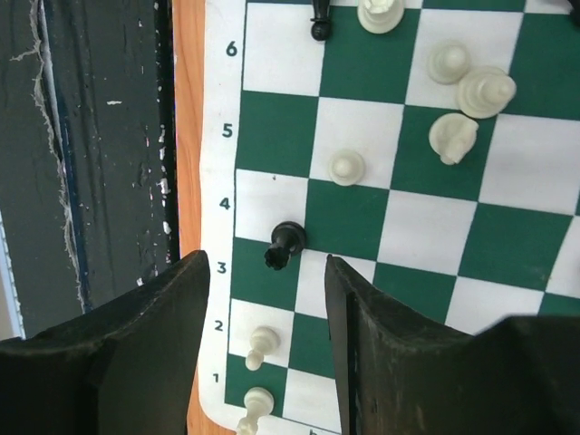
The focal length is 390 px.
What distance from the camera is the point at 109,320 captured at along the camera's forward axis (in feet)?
0.27

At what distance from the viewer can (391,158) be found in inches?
6.80

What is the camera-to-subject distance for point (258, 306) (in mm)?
213

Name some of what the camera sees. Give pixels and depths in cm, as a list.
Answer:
- green-and-white board [349, 222]: 18.6 cm

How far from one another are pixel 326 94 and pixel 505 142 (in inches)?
3.01

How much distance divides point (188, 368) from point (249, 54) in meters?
0.13

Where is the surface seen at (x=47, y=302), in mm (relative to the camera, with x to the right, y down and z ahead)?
(-160, 56, 251)

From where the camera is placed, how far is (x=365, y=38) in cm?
16.1

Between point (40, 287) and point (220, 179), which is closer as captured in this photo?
point (220, 179)

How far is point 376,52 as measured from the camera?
16.2 centimetres

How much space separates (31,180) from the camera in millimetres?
224

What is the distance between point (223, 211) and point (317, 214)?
0.162 ft

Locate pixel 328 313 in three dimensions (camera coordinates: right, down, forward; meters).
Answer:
(0.013, 0.031, 0.129)

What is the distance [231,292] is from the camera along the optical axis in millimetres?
215

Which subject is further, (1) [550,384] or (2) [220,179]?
(2) [220,179]

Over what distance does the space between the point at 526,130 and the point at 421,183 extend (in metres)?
0.04

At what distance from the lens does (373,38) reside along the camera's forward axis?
16.1 cm

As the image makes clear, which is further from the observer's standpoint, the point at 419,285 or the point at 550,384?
the point at 419,285
